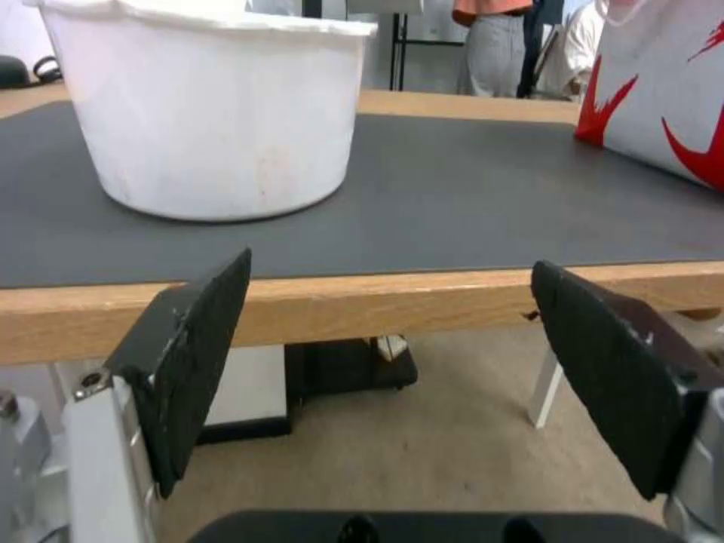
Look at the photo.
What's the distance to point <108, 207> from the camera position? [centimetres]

25.9 centimetres

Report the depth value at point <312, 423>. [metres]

1.139 metres

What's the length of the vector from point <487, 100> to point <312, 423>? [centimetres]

84.1 centimetres

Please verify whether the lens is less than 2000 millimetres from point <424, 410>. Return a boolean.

true

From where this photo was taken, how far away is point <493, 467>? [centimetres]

106.2 centimetres

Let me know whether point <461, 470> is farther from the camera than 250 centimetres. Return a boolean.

false

